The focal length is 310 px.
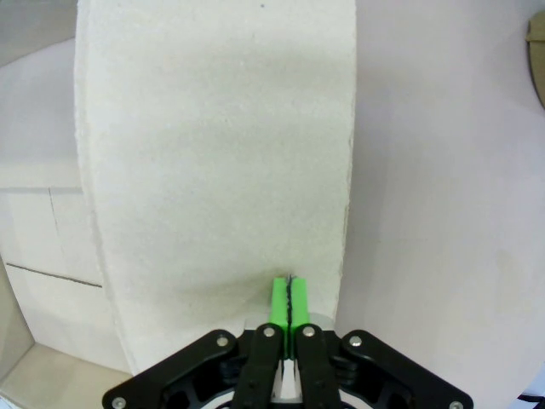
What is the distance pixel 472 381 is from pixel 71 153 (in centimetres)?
44.6

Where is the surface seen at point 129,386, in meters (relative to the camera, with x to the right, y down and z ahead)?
(-0.040, 0.051, 0.076)

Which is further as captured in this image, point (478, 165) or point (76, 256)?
point (76, 256)

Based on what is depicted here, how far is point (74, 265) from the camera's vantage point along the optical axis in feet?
0.863

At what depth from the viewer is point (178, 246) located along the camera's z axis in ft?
0.479

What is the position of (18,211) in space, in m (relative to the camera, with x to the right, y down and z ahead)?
(-0.262, -0.002, 0.255)

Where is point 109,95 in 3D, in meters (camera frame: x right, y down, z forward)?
(-0.071, -0.053, 0.122)

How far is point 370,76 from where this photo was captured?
0.571 feet

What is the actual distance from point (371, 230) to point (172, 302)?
13.6cm

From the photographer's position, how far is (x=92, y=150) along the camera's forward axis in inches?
5.15

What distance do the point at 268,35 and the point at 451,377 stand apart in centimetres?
33.3

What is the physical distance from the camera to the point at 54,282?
0.276m

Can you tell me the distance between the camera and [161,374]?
0.082 meters

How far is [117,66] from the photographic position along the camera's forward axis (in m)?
0.118

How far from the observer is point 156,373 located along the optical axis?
0.270 feet

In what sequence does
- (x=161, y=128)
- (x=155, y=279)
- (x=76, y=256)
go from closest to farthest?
(x=161, y=128), (x=155, y=279), (x=76, y=256)

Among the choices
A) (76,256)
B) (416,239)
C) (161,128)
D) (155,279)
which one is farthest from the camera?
(76,256)

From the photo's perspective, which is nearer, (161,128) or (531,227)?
(161,128)

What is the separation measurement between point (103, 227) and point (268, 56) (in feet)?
0.375

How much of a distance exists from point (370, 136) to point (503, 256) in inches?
5.90

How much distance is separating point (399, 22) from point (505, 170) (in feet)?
0.420

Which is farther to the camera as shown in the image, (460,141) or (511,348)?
(511,348)

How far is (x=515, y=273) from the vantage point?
19.7cm
